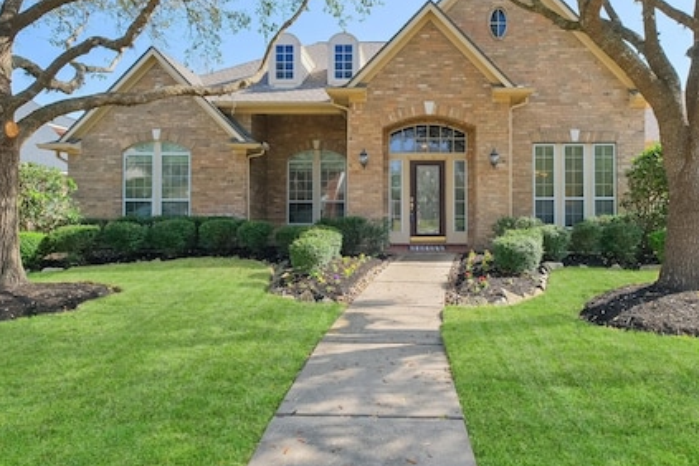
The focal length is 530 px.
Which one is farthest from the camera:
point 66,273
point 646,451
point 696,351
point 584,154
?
point 584,154

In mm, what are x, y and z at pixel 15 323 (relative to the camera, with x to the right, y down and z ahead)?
(-4132, 1109, 7191)

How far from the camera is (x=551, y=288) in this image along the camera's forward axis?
28.7 ft

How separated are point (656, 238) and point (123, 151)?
1380 centimetres

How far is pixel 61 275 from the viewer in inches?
445

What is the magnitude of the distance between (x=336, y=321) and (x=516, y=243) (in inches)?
153

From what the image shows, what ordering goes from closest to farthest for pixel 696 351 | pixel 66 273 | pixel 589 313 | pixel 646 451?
pixel 646 451 → pixel 696 351 → pixel 589 313 → pixel 66 273

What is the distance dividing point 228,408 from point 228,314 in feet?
10.4

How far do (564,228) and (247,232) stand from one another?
7.72 meters

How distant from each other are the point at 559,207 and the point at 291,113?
8.07 m

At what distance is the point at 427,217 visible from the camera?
1472 centimetres

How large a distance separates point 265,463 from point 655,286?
6133 mm

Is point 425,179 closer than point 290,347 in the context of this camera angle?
No

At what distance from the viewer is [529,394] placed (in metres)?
4.28

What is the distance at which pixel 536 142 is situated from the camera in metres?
13.8

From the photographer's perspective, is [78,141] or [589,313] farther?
[78,141]

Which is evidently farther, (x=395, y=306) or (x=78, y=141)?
(x=78, y=141)

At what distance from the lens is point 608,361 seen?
4.97 meters

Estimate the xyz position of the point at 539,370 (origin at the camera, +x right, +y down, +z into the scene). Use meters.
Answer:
(1.77, 1.28, 4.80)

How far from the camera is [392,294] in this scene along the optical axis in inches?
343

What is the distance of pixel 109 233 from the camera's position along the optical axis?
43.0 ft

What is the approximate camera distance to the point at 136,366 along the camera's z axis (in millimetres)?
5359

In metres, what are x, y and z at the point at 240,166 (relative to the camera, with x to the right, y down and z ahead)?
(-2.93, -1.86, 14.87)
